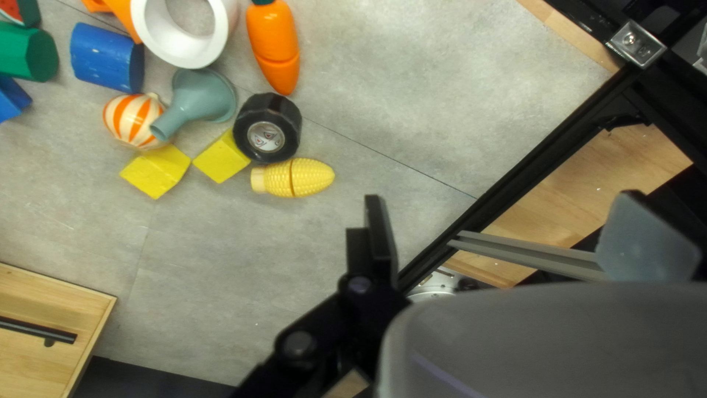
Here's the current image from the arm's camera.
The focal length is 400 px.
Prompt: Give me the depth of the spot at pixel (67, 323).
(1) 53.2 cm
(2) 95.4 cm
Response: (1) 53.2 cm

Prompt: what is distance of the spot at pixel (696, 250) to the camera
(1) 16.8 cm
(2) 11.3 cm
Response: (2) 11.3 cm

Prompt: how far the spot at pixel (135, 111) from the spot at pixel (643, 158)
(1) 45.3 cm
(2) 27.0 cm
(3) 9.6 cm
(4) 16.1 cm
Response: (1) 45.3 cm

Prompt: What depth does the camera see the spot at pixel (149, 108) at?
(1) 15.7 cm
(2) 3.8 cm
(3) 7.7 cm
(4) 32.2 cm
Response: (4) 32.2 cm

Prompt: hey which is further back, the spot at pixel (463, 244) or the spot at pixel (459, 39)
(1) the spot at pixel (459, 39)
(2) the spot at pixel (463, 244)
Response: (2) the spot at pixel (463, 244)

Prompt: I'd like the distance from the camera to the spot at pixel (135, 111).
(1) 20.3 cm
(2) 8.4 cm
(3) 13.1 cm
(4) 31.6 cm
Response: (4) 31.6 cm

